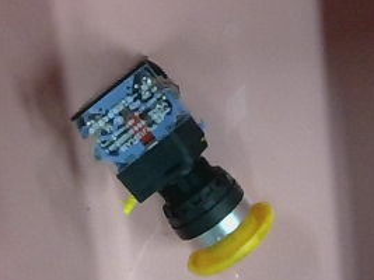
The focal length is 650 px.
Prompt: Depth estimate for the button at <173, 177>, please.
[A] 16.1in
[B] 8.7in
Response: [B] 8.7in

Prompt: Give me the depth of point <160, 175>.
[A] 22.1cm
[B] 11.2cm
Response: [A] 22.1cm

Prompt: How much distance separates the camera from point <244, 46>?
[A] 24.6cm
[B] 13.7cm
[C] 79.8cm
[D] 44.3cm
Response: [A] 24.6cm

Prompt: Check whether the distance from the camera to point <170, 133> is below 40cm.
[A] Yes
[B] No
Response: [A] Yes

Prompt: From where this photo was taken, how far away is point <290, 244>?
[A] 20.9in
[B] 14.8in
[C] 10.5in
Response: [C] 10.5in

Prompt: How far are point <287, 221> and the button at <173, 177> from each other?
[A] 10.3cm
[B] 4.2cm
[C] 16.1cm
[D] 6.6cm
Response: [D] 6.6cm

